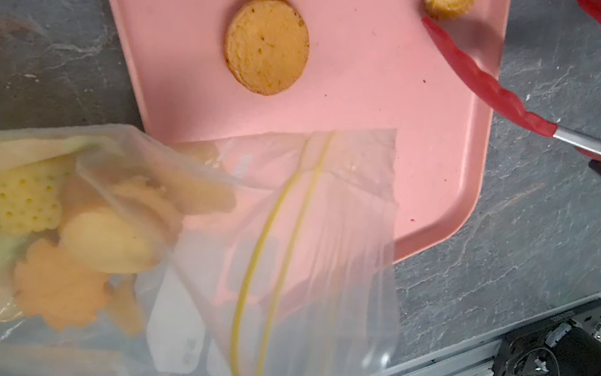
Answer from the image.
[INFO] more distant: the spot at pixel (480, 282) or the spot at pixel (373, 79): spot at pixel (480, 282)
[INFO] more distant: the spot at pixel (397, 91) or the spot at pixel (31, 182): spot at pixel (397, 91)
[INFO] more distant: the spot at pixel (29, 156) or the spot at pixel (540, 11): spot at pixel (540, 11)
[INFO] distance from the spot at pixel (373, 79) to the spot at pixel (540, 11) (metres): 0.141
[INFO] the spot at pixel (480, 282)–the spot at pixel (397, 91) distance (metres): 0.226
